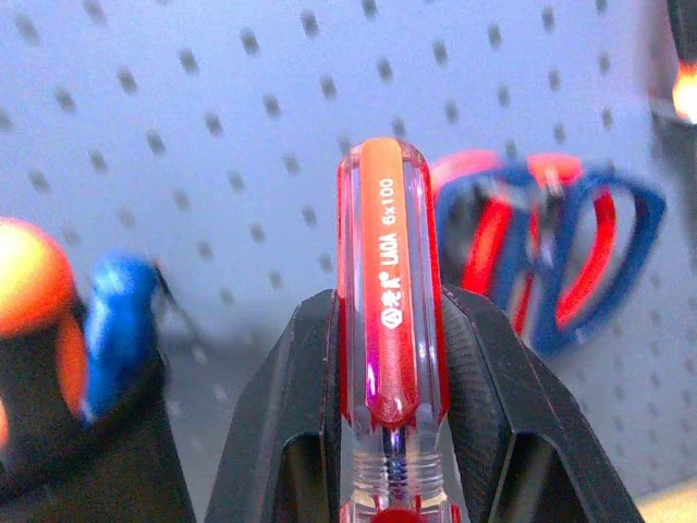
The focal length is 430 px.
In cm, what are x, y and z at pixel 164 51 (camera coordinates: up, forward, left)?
(9.4, 18.4, 8.0)

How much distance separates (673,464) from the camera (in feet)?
1.08

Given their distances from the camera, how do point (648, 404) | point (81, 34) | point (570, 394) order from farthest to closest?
point (648, 404)
point (81, 34)
point (570, 394)

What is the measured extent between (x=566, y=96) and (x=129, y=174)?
0.717ft

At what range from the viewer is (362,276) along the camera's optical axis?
0.279 feet

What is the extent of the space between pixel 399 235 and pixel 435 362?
0.03 meters

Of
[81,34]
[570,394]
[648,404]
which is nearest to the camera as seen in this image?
[570,394]

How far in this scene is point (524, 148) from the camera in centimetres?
22.0

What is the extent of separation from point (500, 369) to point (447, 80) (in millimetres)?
174

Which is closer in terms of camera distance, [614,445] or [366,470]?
[366,470]

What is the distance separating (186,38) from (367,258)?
157mm

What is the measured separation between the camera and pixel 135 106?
0.19 m

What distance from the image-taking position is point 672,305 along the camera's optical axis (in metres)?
0.27

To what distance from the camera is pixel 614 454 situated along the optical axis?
32.4 centimetres

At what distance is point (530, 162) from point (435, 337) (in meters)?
0.18

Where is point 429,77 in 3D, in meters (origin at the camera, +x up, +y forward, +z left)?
(0.089, 0.202, -0.039)

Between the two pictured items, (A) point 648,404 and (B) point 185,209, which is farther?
(A) point 648,404

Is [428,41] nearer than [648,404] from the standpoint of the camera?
Yes

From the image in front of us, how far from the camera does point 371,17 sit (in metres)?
0.19

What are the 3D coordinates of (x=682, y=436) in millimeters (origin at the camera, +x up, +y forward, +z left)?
(-130, 324, -255)

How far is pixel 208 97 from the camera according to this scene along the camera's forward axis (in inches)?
7.58

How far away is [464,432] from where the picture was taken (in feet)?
0.24
